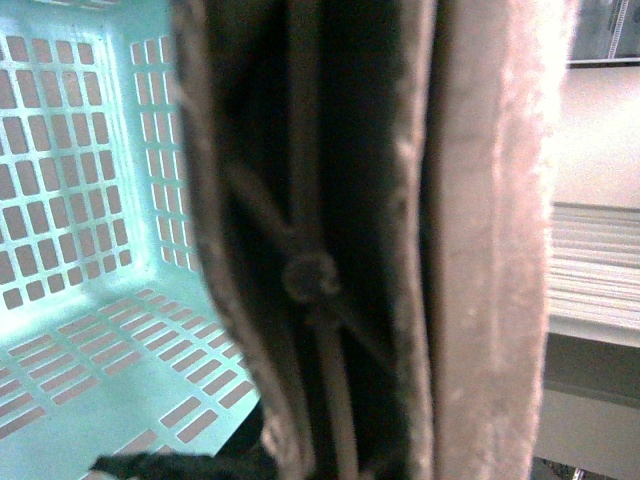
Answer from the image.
From the camera, the spot at column 143, row 132 is more distant than the spot at column 96, row 378 by 5 cm.
The distance from the camera to the spot at column 183, row 376 is 25 cm.
The spot at column 151, row 255 lies at roughly 33 cm from the camera.
Of the two, the spot at column 137, row 71 and the spot at column 202, row 409, the one nearest the camera is the spot at column 202, row 409.
Relative to the camera, the spot at column 105, row 415 sits at a depth of 23 cm.
